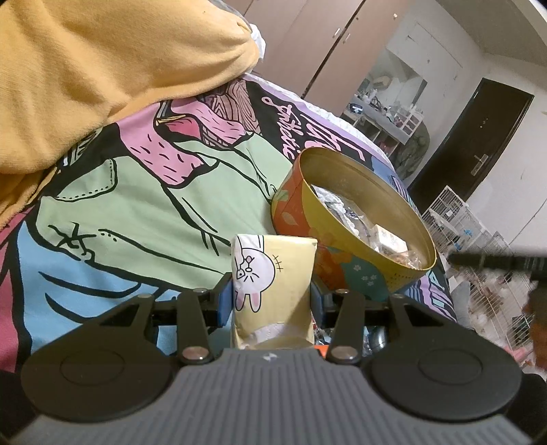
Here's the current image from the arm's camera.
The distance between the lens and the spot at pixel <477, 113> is 203.1 centimeters.
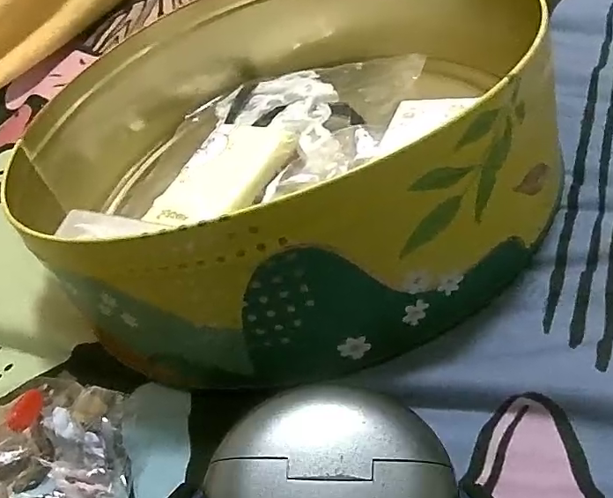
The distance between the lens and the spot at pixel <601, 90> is 33.2 centimeters.
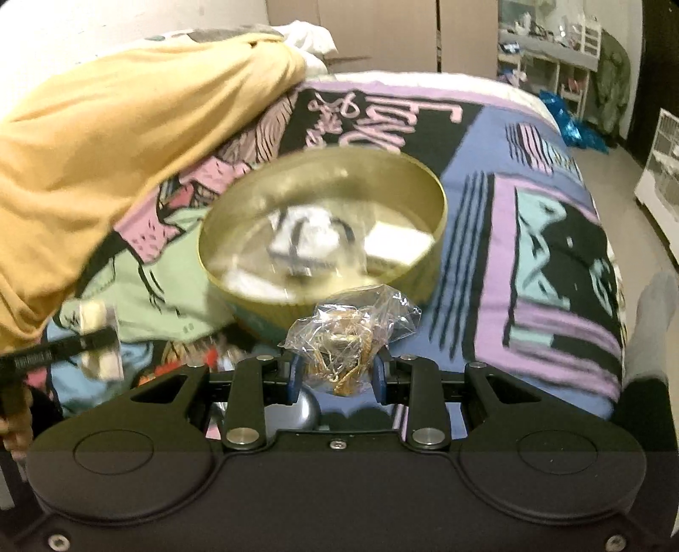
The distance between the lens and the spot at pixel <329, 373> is 11.7 centimeters.
